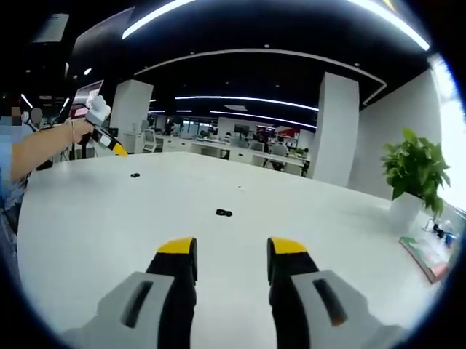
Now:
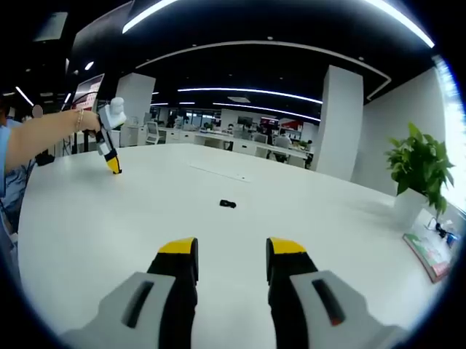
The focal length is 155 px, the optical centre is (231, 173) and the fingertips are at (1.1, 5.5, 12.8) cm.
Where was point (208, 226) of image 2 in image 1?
[206, 233]
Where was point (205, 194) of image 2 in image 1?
[202, 202]
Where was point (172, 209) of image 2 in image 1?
[170, 217]
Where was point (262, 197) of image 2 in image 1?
[258, 205]
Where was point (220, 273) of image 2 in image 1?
[218, 278]
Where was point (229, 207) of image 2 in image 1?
[225, 215]
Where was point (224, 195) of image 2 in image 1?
[220, 205]
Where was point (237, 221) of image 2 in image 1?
[234, 228]
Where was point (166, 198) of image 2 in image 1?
[163, 206]
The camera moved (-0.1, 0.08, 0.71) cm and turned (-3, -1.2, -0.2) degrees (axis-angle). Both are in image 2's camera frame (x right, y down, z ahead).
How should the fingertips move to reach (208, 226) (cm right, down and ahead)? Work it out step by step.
In image 1: (206, 233)
Lens distortion: small
Without the rotation = (206, 233) rotated by (3, 1.2, 0.2) degrees = (210, 224)
Shift in x = 210 - 208 = 2 px, too small to triangulate
Depth ≈ 23.0 cm
Right of the camera ≈ -3.6 cm
Down from the camera ≈ 8.2 cm
From the fingertips = (right, down, depth) - fingertips = (-3.6, 8.2, 23.0) - (1.1, 5.5, 12.8) = (-4.7, 2.7, 10.2) cm
If I closed now, would that point be between the fingertips? no
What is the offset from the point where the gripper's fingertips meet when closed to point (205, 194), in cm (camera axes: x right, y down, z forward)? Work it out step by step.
In image 1: (202, 202)
Lens distortion: small
Without the rotation = (202, 202) rotated by (3, 1.2, 0.2) degrees = (205, 193)
Shift in y = 193 - 194 = -1 px, too small to triangulate
Depth ≈ 34.2 cm
Right of the camera ≈ -5.9 cm
Down from the camera ≈ 4.6 cm
From the fingertips = (right, down, depth) - fingertips = (-5.9, 4.6, 34.2) - (1.1, 5.5, 12.8) = (-7.0, -0.9, 21.4) cm
If I closed now, would that point be between the fingertips? no
